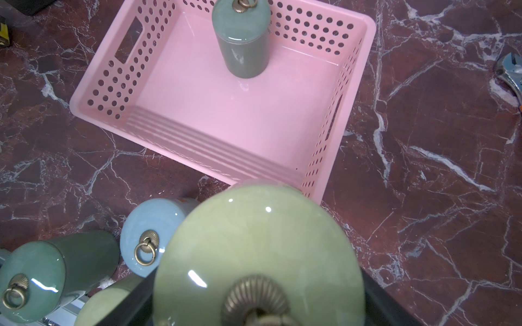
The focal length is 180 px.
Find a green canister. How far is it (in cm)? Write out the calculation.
Pixel: (240, 17)
Opposite edges: (217, 39), (268, 39)
Size in the image = 268 - 217 = 51 px
Real size ~ 7.1 cm
Depth = focal length * real size / size in the image = 180 * 7.1 / 51 = 25.1 cm
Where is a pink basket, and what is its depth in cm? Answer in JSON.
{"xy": [263, 126], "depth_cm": 30.7}
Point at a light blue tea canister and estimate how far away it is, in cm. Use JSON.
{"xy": [151, 224], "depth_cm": 20.2}
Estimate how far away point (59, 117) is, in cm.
33.1
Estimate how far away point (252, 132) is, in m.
0.306
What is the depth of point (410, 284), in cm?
26.2
